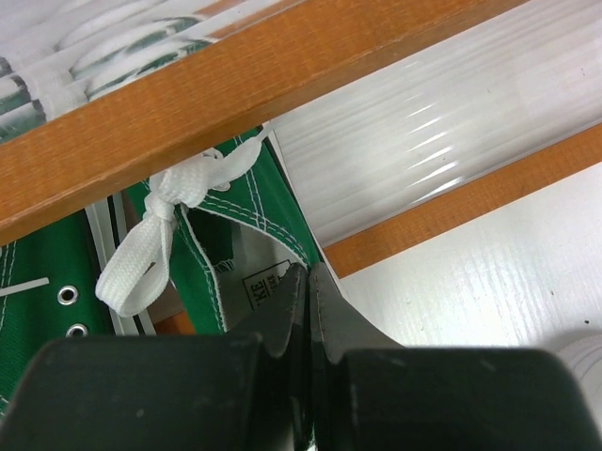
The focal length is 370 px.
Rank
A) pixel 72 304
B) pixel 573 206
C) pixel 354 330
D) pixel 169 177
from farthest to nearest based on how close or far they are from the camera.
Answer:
pixel 573 206 → pixel 72 304 → pixel 169 177 → pixel 354 330

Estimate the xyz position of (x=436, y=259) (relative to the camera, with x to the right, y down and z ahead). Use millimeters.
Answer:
(80, 21, 224)

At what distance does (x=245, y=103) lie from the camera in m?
0.082

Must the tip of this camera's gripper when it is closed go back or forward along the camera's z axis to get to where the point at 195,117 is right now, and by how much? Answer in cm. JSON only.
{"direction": "back", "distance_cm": 6.6}

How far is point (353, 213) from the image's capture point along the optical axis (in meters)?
0.230

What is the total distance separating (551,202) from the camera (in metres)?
0.223

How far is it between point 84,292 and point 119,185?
8.8cm

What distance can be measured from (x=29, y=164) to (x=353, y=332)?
0.084 meters

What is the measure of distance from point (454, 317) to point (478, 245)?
0.150 ft

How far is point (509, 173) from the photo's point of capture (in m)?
0.208

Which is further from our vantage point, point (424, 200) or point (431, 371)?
point (424, 200)

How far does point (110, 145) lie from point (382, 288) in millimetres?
178

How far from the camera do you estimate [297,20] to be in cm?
8.4

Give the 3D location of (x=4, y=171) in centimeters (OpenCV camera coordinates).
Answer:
(-7.0, -1.3, 8.5)

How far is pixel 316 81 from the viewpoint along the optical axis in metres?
0.083

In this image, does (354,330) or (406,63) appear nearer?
(354,330)

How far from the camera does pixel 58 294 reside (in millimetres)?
149

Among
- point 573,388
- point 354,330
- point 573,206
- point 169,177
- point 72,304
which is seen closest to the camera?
point 573,388

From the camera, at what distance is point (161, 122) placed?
83 mm

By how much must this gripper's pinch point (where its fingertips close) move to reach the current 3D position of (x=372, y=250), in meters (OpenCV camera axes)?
(0.037, -0.005, 0.058)

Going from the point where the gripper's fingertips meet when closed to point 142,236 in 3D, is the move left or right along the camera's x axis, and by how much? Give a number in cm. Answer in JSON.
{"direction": "left", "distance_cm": 5.9}

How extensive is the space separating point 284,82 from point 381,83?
0.590 ft

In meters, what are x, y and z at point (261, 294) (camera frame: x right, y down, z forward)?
(-0.019, 0.028, 0.152)

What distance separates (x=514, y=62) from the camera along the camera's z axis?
23.5 centimetres

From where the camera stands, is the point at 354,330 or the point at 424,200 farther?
the point at 424,200

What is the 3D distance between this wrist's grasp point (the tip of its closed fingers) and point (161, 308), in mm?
91
